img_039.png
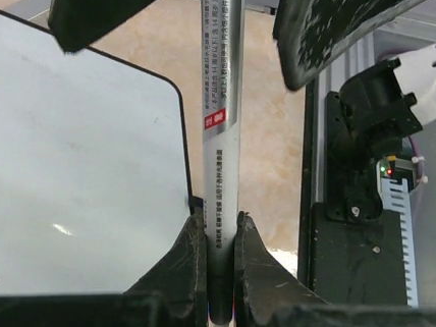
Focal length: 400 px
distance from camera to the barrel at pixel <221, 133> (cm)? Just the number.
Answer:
10.1
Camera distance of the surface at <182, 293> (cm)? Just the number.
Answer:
7.8
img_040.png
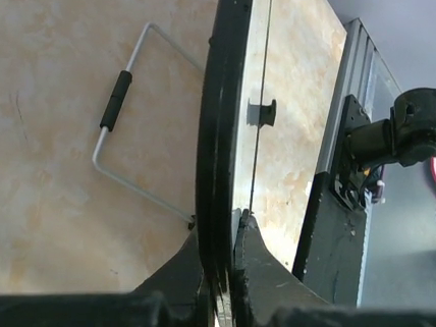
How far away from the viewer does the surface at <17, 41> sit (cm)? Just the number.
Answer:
27.0
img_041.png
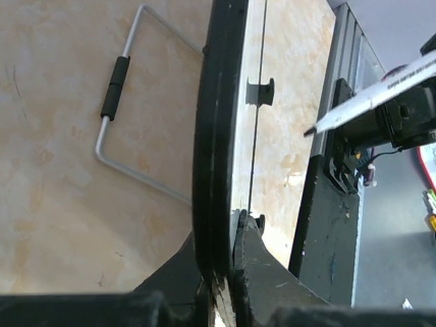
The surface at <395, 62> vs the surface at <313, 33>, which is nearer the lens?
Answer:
surface at <313, 33>
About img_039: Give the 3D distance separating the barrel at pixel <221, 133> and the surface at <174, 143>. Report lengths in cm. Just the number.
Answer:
38.3
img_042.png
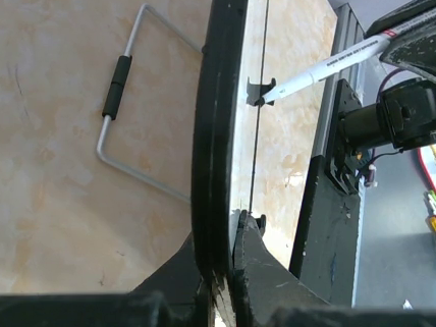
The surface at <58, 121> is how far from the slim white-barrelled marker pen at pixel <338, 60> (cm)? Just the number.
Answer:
17.9
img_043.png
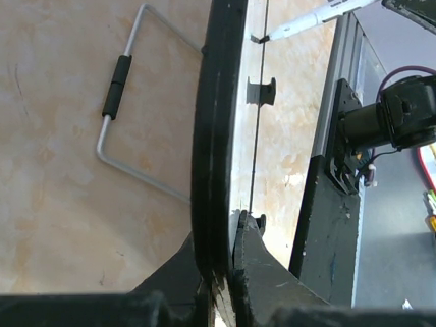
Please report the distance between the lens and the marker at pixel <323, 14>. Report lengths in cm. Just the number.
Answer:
23.3
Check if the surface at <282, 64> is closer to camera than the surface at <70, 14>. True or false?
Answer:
false
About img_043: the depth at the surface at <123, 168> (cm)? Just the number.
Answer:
29.0
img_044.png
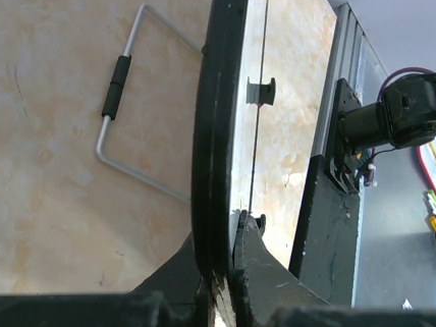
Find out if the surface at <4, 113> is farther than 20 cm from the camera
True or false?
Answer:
true
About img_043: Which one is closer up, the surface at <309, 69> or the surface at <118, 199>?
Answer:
surface at <118, 199>
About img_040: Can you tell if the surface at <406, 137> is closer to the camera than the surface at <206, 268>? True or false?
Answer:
false
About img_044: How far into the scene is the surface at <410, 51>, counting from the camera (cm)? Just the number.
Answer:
81.4
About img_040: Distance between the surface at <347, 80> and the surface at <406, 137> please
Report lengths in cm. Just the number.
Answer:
19.0
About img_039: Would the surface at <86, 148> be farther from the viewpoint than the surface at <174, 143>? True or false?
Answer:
false
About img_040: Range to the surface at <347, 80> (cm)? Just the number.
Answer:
65.9
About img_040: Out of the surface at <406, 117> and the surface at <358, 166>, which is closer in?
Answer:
surface at <406, 117>
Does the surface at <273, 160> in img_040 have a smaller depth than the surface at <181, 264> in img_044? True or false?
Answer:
false
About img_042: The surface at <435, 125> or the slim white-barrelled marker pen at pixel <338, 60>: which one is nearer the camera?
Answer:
slim white-barrelled marker pen at pixel <338, 60>
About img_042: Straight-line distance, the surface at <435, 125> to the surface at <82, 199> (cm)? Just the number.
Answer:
42.0
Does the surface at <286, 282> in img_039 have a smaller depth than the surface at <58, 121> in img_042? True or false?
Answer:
true
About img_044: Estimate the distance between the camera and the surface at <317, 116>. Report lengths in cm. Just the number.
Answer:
55.7
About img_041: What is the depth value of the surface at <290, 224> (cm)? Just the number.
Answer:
44.5
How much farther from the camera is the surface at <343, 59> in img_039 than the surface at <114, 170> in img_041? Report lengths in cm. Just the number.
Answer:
33.5
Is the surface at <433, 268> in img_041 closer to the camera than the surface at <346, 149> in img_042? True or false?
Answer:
false
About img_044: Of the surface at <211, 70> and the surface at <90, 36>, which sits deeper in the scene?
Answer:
surface at <90, 36>
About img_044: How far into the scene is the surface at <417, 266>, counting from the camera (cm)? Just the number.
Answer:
71.6
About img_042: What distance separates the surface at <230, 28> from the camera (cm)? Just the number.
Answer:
7.3
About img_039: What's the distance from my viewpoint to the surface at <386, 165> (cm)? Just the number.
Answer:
53.6
